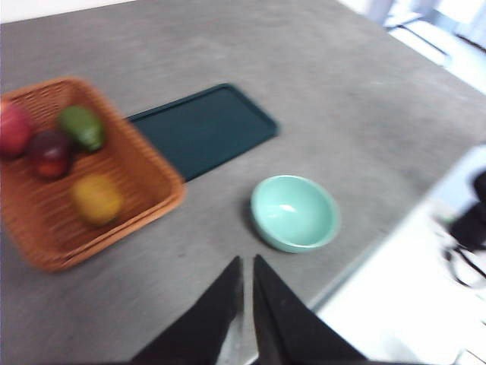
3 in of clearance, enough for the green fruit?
Yes.
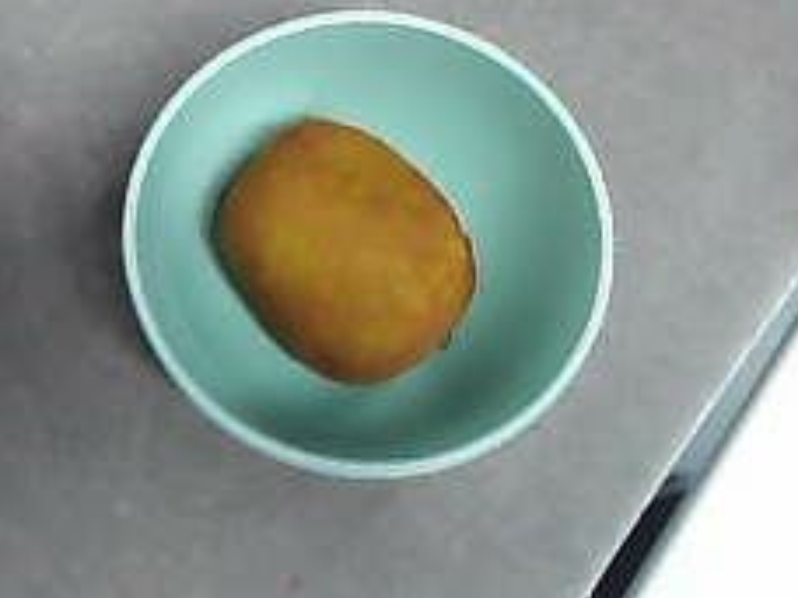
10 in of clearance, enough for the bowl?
Yes.
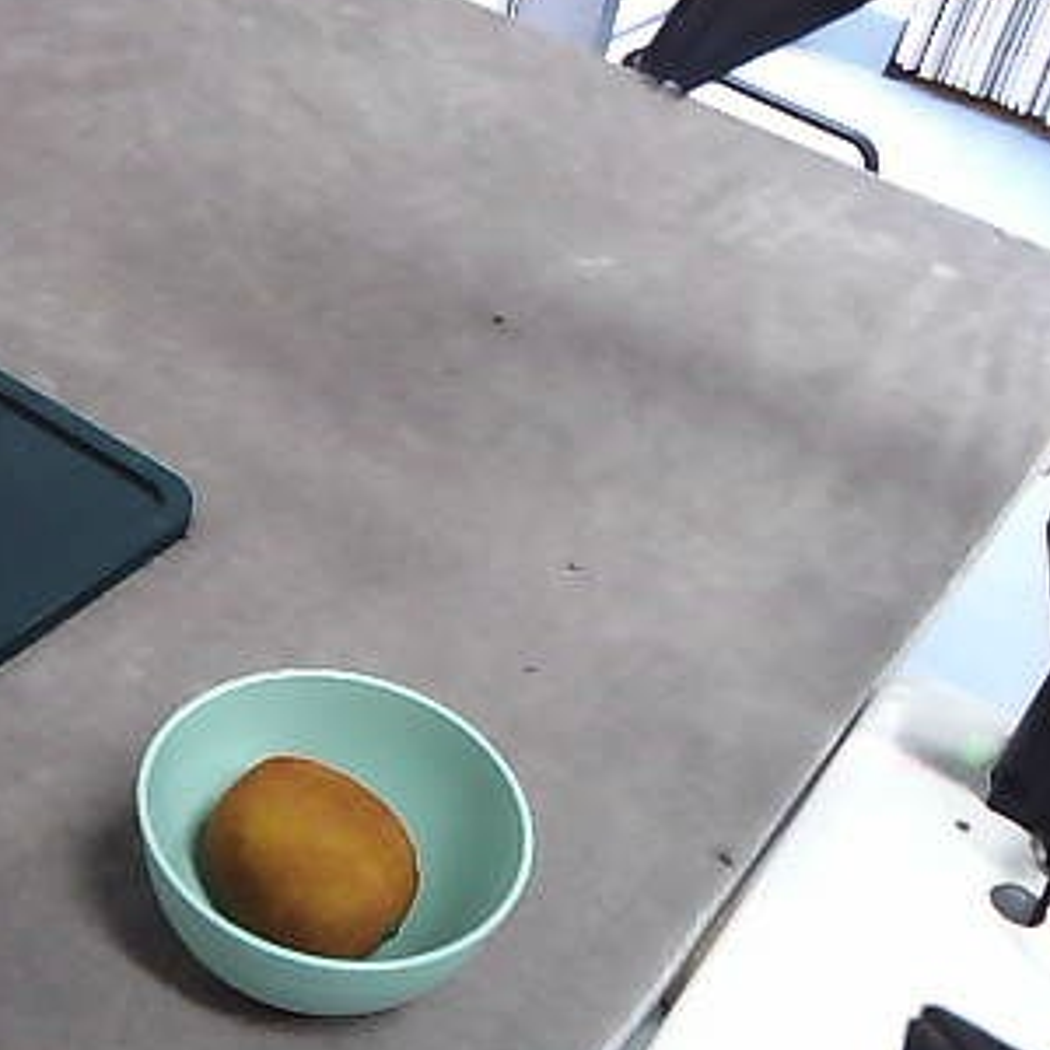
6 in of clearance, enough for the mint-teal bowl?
Yes.
